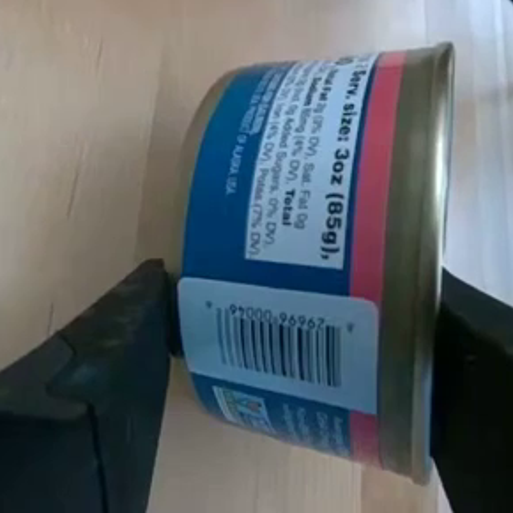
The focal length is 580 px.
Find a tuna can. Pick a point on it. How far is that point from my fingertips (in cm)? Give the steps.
Where the fingertips would meet: pixel (275, 293), depth ≈ 10.9 cm
Tuna can: pixel (306, 250), depth ≈ 8.5 cm
Ahead = object depth − fingertip depth = 8.5 − 10.9 = -2.4 cm
Right of the fingertips ≈ 0.2 cm
Down from the fingertips ≈ -1.0 cm
Straight-line distance = √(ahead² + right² + down²) = √((-2.4)² + 0.2² + (-1.0)²) = 2.6 cm
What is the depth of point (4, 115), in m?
0.12
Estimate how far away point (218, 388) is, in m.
0.10
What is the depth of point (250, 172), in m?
0.09
